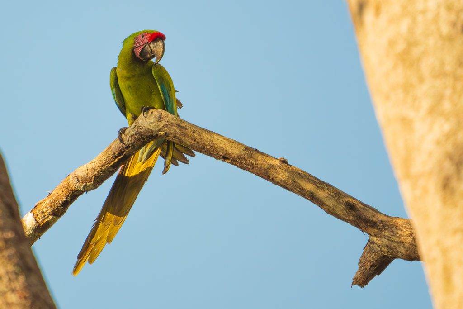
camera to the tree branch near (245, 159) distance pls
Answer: 177.8cm.
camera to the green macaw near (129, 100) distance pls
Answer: 221.6cm.
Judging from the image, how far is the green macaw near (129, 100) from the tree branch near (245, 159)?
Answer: 59.4cm.
